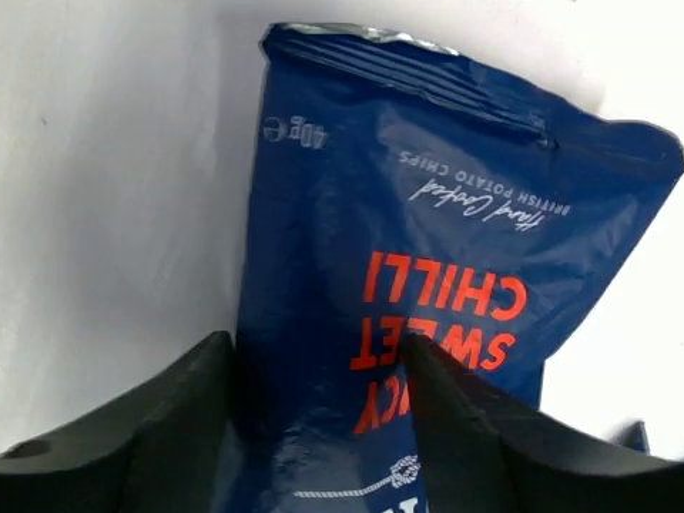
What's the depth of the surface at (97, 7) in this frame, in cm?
Roughly 11.9 cm from the viewpoint.

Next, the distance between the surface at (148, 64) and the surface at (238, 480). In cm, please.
Straight line: 9.9 cm.

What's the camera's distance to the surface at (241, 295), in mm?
The surface at (241, 295) sits about 125 mm away.

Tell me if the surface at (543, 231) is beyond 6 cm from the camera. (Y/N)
Y

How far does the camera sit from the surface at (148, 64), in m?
Approximately 0.126 m.

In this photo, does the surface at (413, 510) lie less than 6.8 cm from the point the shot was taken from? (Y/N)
N

